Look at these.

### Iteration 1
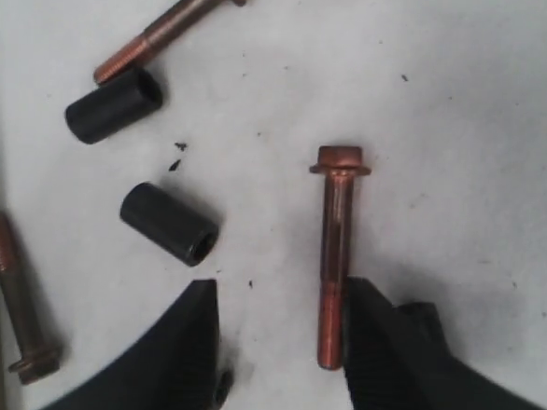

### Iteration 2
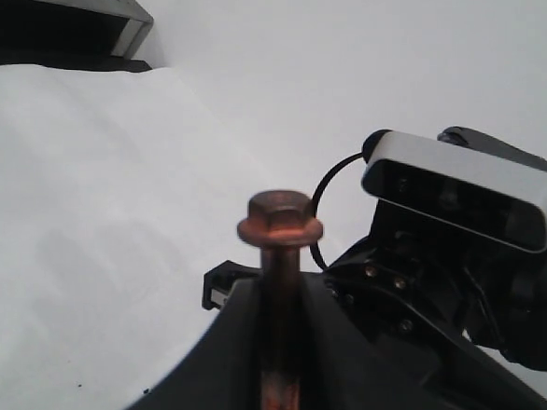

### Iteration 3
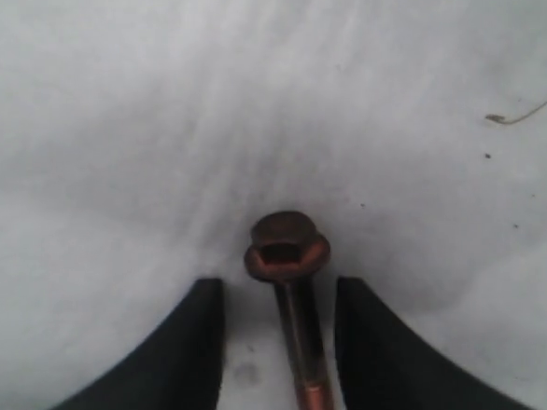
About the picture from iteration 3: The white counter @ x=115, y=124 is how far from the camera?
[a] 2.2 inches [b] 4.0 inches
b
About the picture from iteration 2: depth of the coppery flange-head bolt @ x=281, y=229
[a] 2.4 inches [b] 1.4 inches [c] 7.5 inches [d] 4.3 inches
d

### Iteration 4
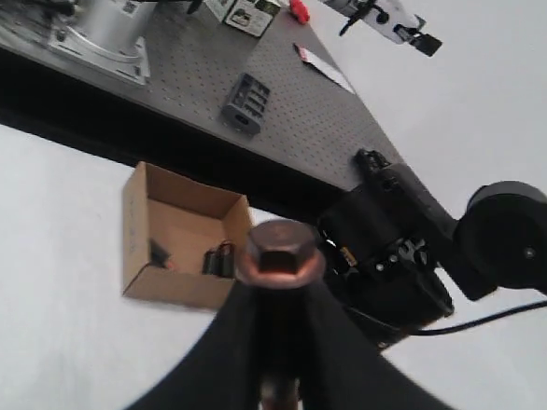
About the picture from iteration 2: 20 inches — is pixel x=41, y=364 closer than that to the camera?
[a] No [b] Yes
b
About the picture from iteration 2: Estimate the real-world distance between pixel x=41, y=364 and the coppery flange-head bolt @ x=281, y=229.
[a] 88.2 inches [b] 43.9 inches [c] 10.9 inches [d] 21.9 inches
c
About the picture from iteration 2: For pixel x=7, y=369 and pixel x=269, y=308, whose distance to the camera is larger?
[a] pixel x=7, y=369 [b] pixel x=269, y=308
a
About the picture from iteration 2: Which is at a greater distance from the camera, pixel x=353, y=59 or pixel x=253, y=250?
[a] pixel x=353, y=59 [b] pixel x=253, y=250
a
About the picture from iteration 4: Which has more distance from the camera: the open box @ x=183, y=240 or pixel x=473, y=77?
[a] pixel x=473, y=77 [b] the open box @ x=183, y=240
a
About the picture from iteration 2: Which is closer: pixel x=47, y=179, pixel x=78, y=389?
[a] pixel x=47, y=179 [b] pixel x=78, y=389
b
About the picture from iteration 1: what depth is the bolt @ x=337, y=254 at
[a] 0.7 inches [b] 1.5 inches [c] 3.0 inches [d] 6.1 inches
d
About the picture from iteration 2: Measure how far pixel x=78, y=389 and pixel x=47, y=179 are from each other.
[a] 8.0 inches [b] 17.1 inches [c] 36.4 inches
a
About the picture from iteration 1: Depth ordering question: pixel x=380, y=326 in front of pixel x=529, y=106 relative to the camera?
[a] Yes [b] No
a
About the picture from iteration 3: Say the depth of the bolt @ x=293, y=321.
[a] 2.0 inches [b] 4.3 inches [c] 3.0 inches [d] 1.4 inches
b
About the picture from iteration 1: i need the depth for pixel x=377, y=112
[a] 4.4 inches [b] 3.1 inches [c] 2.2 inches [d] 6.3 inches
d
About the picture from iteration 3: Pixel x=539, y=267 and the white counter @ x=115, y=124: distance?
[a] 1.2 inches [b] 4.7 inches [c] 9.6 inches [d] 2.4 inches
b
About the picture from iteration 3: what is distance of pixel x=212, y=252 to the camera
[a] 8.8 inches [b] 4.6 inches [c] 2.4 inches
b
